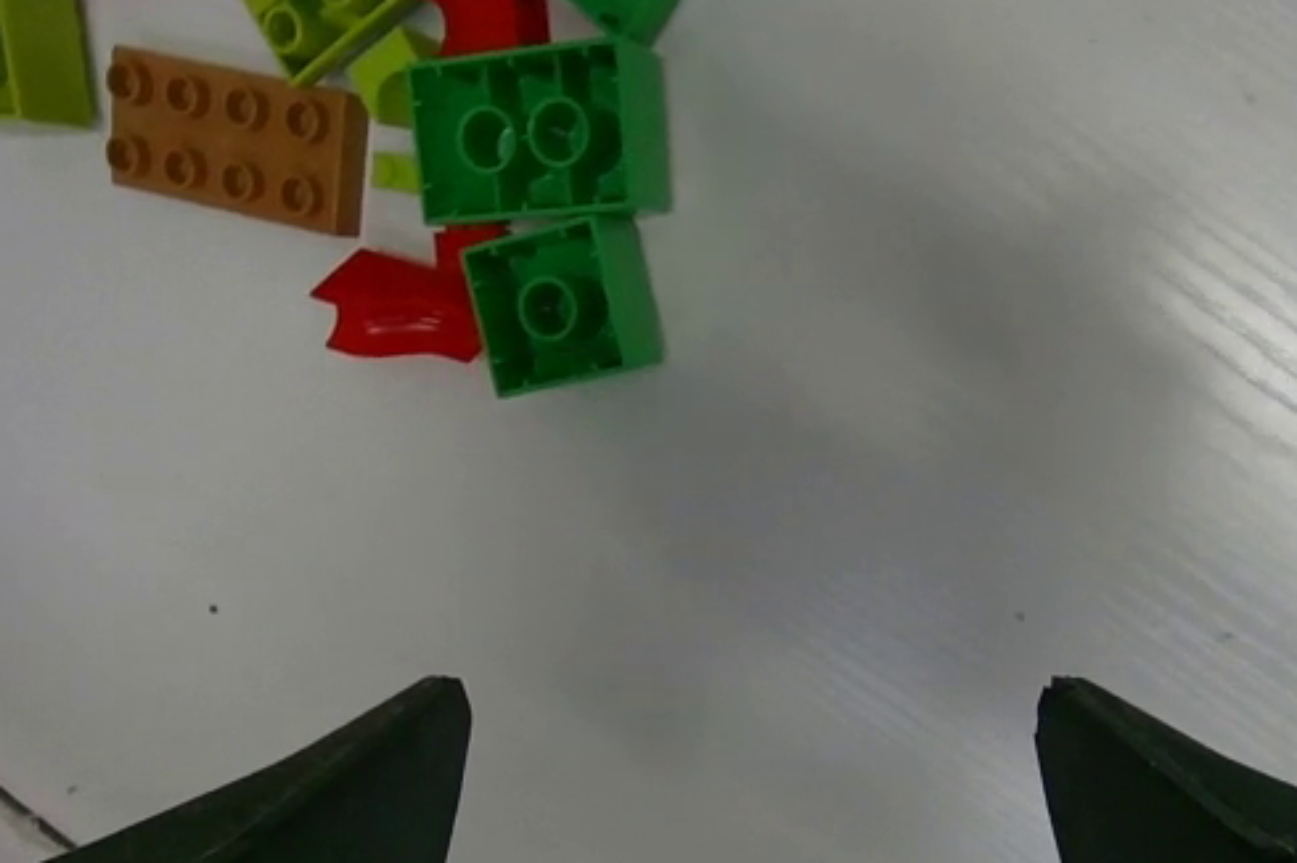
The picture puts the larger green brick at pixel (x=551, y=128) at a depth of 20.7 centimetres.
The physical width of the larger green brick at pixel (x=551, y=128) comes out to 3.1 centimetres.
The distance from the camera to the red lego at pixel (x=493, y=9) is 20.7 centimetres.
